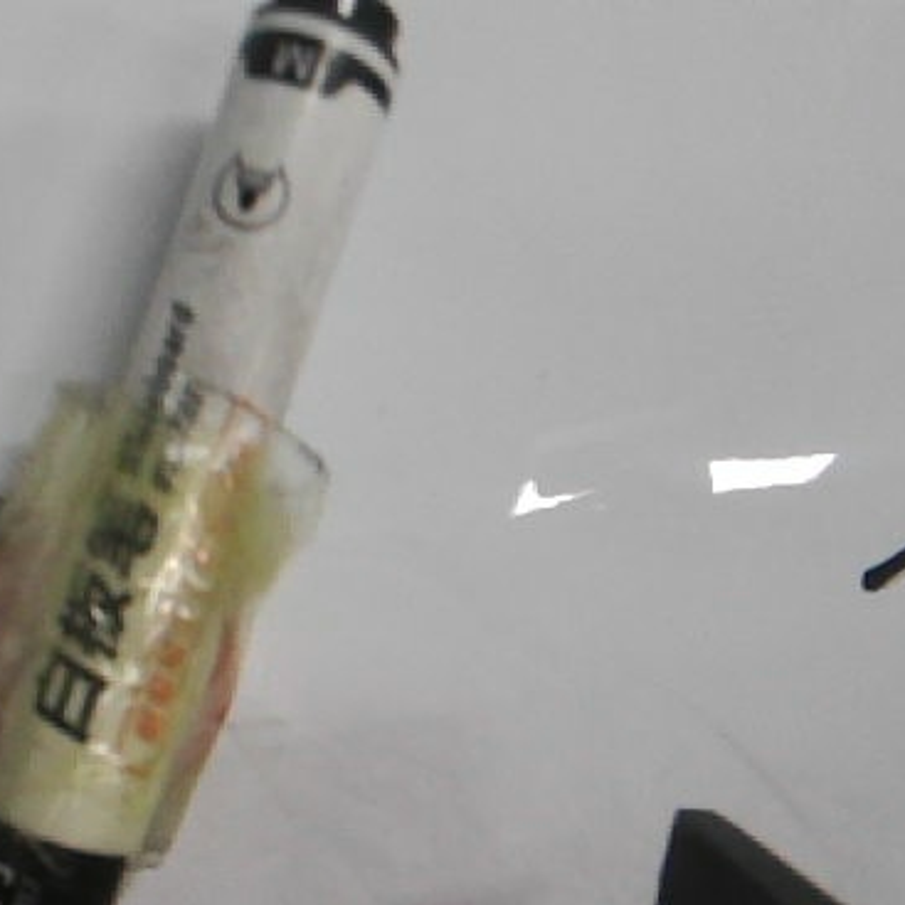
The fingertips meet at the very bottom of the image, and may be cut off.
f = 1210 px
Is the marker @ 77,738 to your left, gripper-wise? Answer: yes
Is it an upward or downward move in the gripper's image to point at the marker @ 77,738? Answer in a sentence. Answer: Move up in the image.
